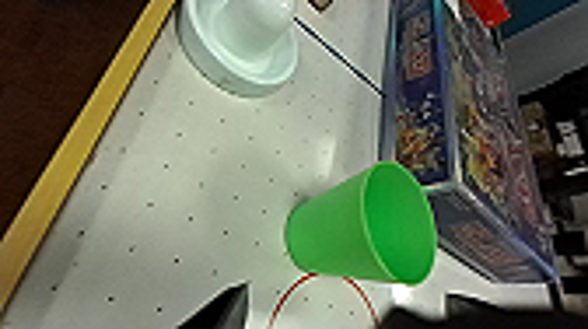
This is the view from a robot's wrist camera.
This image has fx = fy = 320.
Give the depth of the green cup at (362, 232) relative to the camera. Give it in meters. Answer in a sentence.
From the lens, the green cup at (362, 232) is about 0.173 m away.

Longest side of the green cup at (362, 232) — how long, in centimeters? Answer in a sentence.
The physical length of the green cup at (362, 232) comes to roughly 10.1 cm.

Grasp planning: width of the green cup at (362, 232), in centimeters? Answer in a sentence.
Measured across, the green cup at (362, 232) comes to 6.2 cm.

